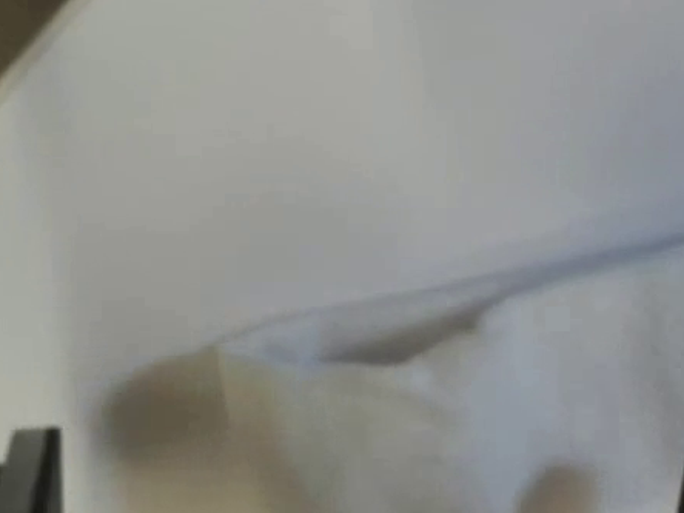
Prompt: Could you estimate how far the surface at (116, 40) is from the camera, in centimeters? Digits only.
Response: 17.1

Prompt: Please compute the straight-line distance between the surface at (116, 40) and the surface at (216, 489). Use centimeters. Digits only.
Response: 7.4

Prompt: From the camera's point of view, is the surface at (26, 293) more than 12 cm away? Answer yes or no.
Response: yes

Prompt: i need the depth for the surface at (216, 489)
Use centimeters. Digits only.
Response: 18.5

